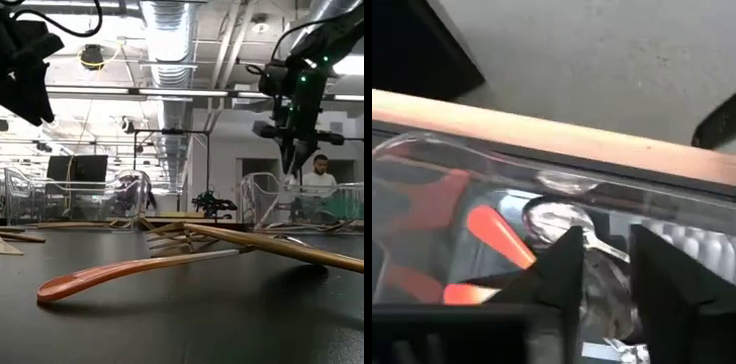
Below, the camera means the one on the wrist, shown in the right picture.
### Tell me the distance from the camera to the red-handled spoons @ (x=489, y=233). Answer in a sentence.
The scene depth at the red-handled spoons @ (x=489, y=233) is 22.9 centimeters.

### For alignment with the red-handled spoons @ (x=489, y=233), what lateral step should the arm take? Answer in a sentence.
Compared with the fingertips, the red-handled spoons @ (x=489, y=233) sit off to the side by 6.8 centimeters to the left.

